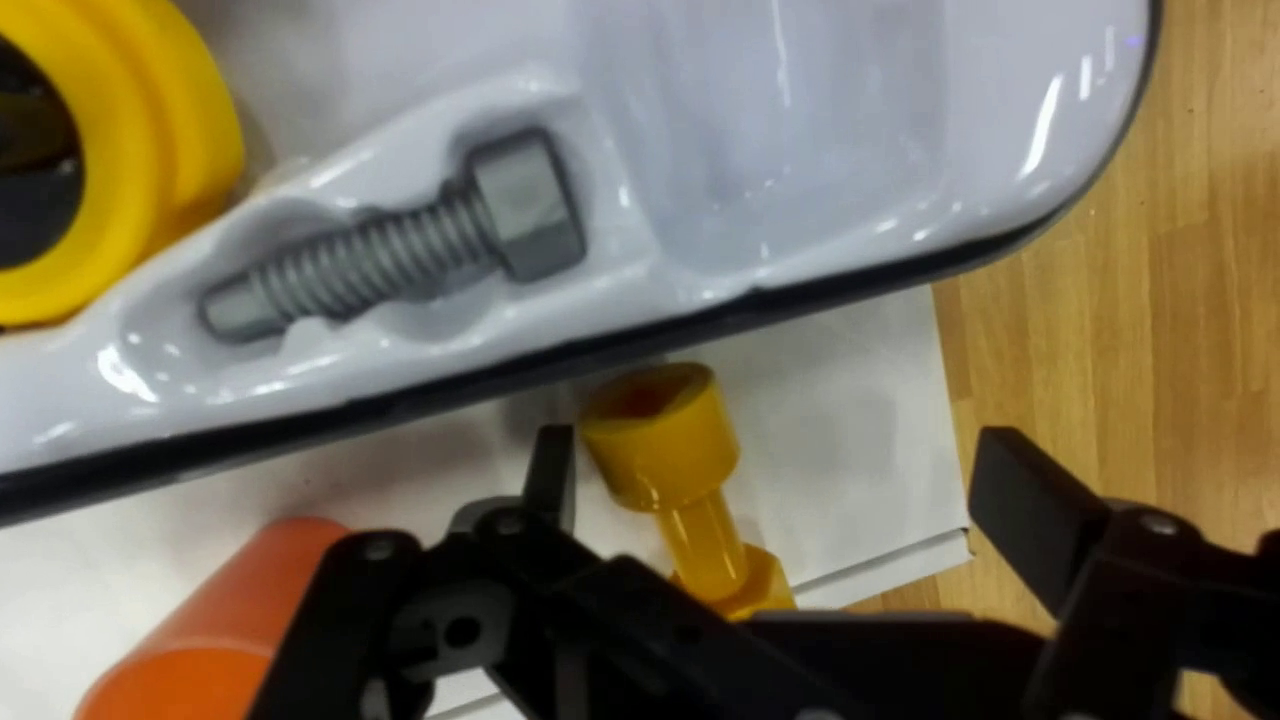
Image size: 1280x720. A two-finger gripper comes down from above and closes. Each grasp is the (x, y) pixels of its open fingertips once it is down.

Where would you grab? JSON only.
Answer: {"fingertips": [[627, 297], [669, 533]]}

